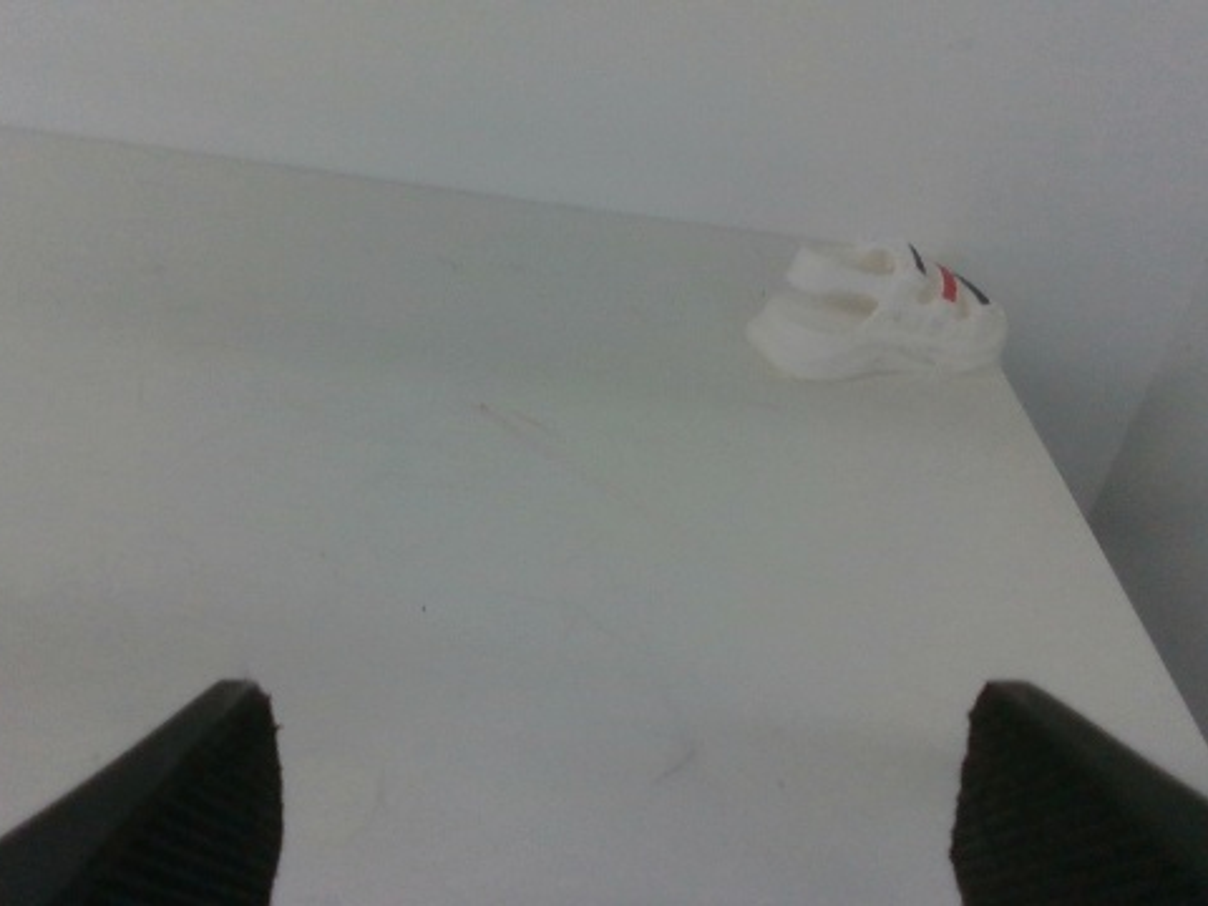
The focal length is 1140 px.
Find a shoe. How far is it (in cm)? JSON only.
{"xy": [874, 313], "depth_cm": 49.2}
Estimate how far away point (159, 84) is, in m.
0.599
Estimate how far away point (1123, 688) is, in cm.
36.6
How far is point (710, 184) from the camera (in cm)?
63.0
